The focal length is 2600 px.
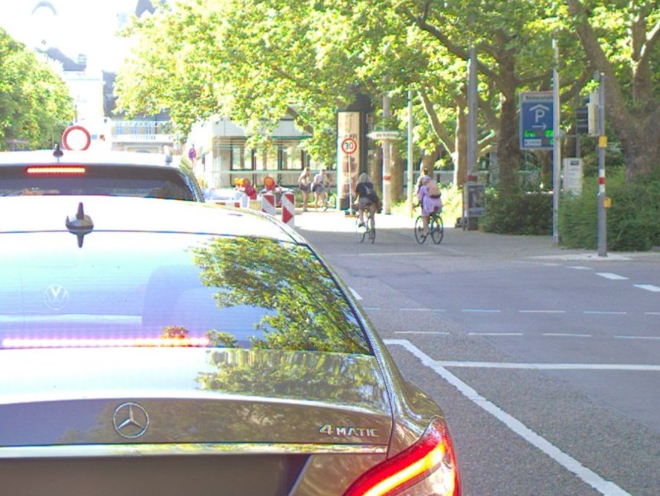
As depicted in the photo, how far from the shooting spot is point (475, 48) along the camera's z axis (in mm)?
70620

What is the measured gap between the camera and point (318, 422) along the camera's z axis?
5.72 meters

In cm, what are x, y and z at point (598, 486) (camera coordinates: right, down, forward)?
(132, 116, 1291)

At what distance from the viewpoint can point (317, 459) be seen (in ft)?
18.8

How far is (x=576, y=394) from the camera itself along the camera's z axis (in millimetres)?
18598

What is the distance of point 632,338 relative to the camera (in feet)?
80.8

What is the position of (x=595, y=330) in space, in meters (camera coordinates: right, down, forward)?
(2.60, 0.80, 25.70)

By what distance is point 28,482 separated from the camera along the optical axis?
18.7ft

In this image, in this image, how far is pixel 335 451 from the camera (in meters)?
5.79

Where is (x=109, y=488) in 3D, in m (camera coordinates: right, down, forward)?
(-0.48, 0.52, 5.67)

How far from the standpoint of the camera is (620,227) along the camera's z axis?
52.5m

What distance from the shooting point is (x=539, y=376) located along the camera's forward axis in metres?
20.0
